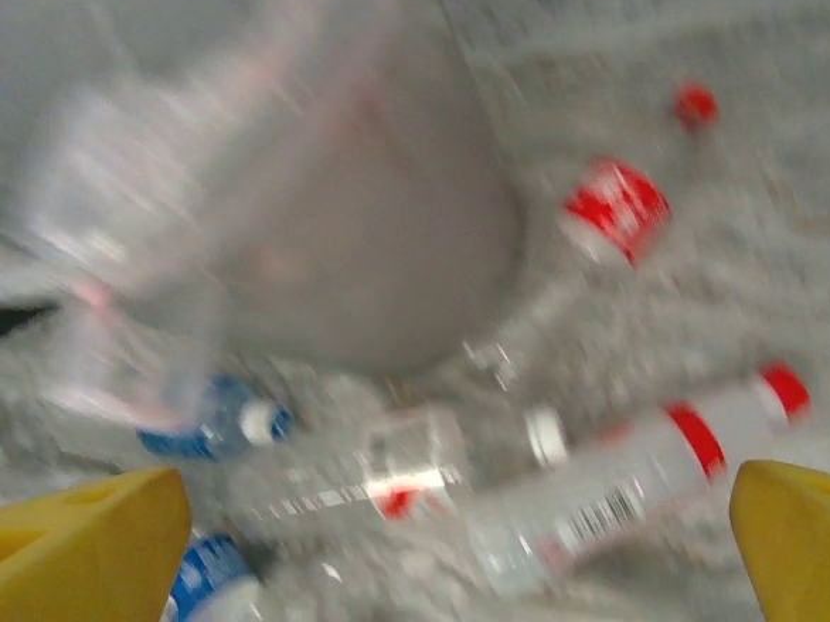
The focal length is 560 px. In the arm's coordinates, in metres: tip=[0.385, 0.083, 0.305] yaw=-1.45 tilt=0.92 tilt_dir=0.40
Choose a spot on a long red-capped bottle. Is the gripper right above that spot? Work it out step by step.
Long red-capped bottle: pixel (638, 475)
Spot straight below the gripper: (611, 520)
Error right in the picture ~ 0.017 m
Error up in the picture ~ 0.022 m
Picture right, in the arm's axes = (cos(yaw), sin(yaw)) = (cos(-1.45), sin(-1.45)) = (0.121, -0.993)
Picture up, in the arm's axes = (-sin(yaw), cos(yaw)) = (0.993, 0.121)
Move = error right * picture right + error up * picture up = 0.017 * (0.121, -0.993) + 0.022 * (0.993, 0.121) = (0.024, -0.014) m
Target = tip + move = (0.385, 0.083) + (0.024, -0.014) = (0.409, 0.069) m
Length of the move = sqrt(0.024**2 + (-0.014)**2) = 0.028 m
Lined up (within 0.02 m)? 0.028 >= 0.02, so no
